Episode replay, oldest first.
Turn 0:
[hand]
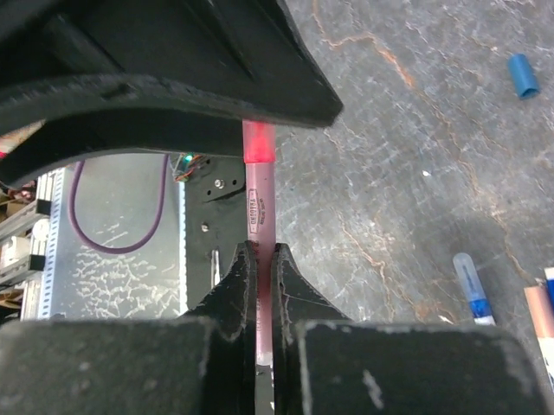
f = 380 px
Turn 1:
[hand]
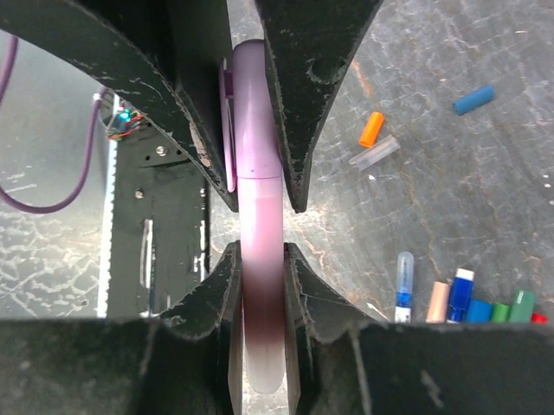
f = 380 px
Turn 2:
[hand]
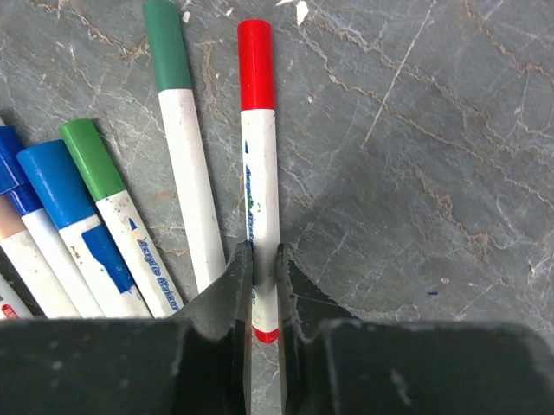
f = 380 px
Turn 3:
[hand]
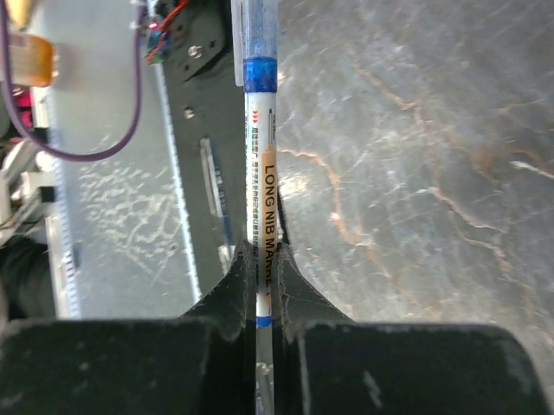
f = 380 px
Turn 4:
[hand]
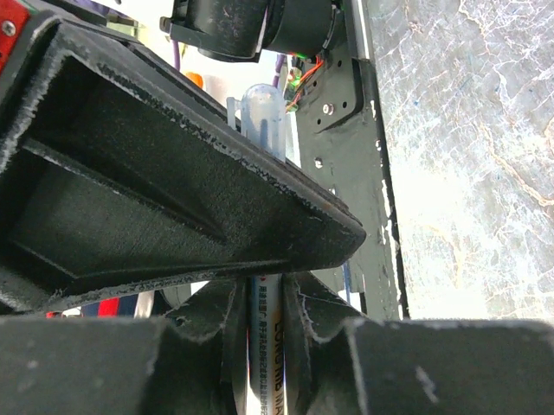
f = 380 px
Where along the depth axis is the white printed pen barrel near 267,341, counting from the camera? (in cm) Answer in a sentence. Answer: It's 10.9 centimetres away.
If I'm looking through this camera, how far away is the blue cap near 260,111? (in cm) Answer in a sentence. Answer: I'd estimate 9.5 centimetres.
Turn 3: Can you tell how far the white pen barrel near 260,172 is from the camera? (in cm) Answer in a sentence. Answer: That's 13.5 centimetres.
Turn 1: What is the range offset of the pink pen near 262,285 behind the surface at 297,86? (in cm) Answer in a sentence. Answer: The pink pen near 262,285 sits 4.0 centimetres further back.
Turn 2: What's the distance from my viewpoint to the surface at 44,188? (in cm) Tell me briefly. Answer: Close to 13.3 centimetres.
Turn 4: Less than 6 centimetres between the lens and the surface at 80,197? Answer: Nope
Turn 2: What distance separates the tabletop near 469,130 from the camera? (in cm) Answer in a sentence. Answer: The depth is 14.7 centimetres.
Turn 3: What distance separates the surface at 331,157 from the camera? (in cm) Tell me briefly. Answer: About 24.3 centimetres.
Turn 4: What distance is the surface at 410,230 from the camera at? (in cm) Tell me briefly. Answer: Roughly 28.1 centimetres.
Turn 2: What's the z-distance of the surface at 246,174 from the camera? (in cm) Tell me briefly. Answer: Depth: 14.1 centimetres.
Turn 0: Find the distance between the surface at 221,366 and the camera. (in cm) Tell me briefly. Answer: 4.5 centimetres from the camera.
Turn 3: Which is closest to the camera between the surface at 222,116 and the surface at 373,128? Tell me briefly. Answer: Should be the surface at 373,128.
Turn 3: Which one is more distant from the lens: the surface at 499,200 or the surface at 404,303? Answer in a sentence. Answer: My answer is the surface at 404,303.
